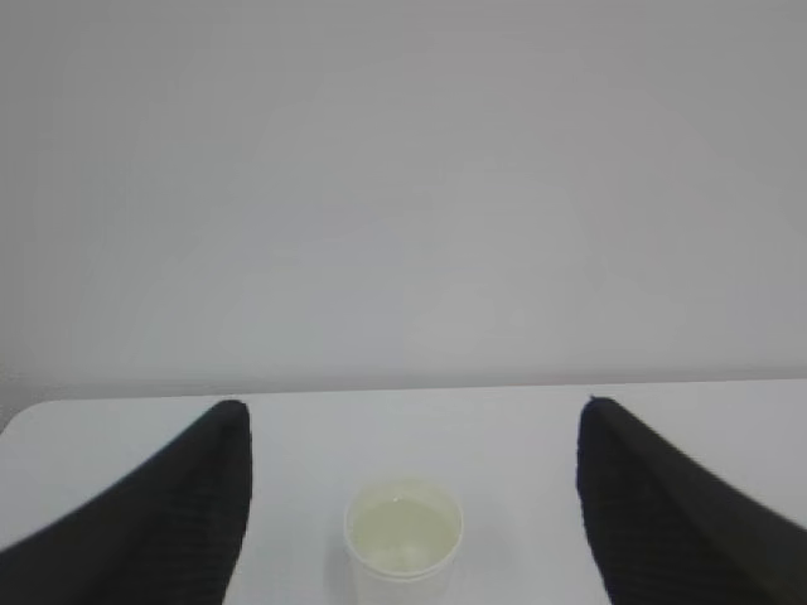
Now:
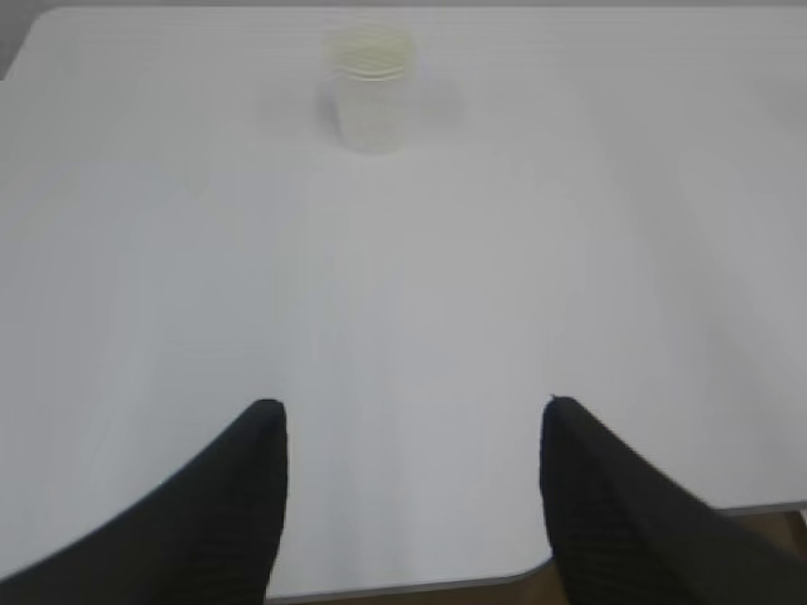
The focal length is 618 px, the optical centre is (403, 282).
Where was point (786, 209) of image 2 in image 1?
out of view
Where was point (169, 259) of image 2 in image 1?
out of view
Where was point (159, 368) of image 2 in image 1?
out of view
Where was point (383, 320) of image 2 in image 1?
out of view
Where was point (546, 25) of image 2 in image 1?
hidden
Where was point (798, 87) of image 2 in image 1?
out of view
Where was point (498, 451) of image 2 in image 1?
out of view
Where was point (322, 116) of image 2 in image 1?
[329, 583]
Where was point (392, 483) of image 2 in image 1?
out of view
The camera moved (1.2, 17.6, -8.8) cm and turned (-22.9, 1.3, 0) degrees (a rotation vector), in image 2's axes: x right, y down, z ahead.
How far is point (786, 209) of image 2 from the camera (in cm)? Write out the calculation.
Same point in image 1: out of view, so can't triangulate
Estimated depth ≈ 51.1 cm
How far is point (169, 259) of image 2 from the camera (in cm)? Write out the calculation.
Same point in image 1: out of view, so can't triangulate
Estimated depth ≈ 45.9 cm
